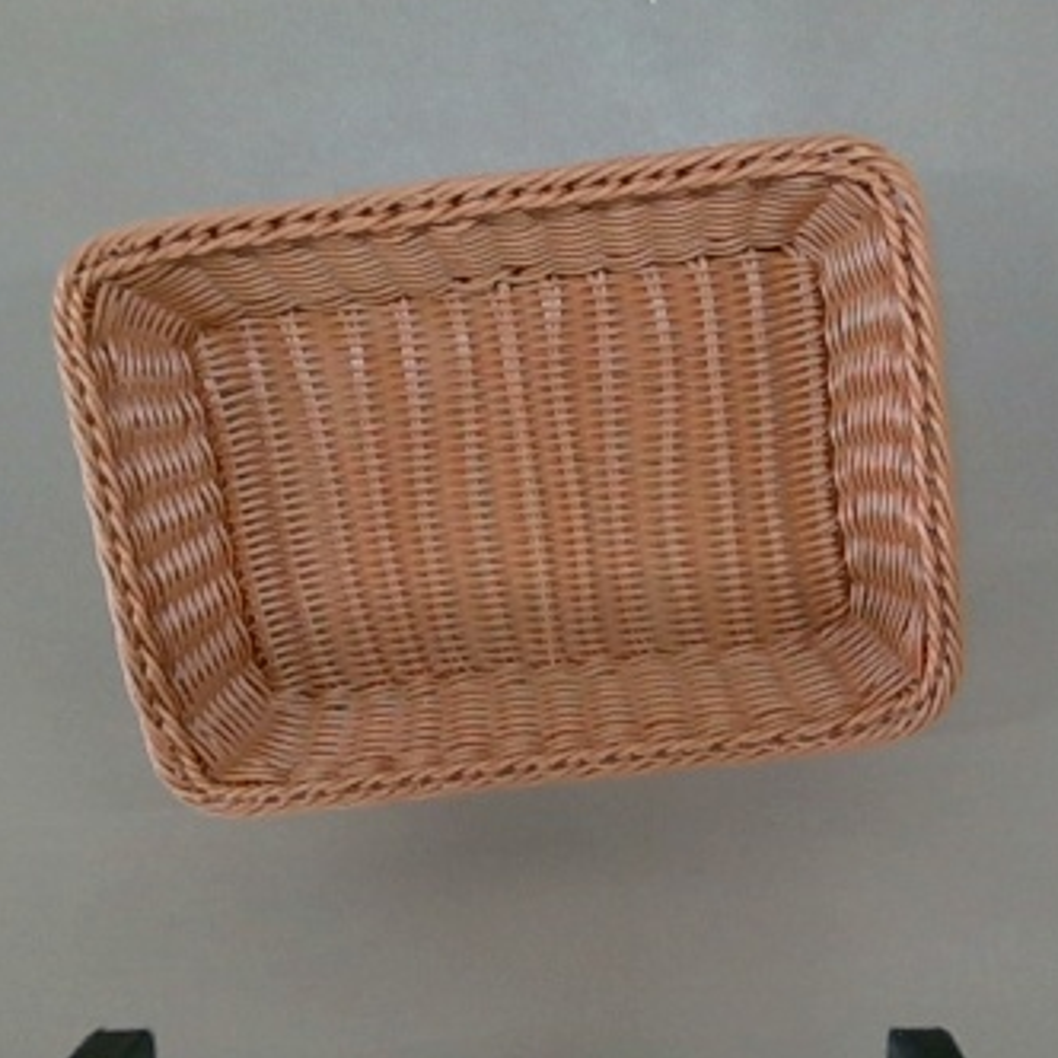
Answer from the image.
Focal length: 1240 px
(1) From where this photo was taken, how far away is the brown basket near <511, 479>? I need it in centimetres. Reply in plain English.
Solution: Measured from the camera, the brown basket near <511, 479> is 54.9 centimetres away.
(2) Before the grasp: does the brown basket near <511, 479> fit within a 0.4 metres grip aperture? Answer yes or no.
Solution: Yes.
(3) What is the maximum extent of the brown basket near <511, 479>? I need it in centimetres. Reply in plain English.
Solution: The longest side of the brown basket near <511, 479> is approximately 34.1 centimetres.
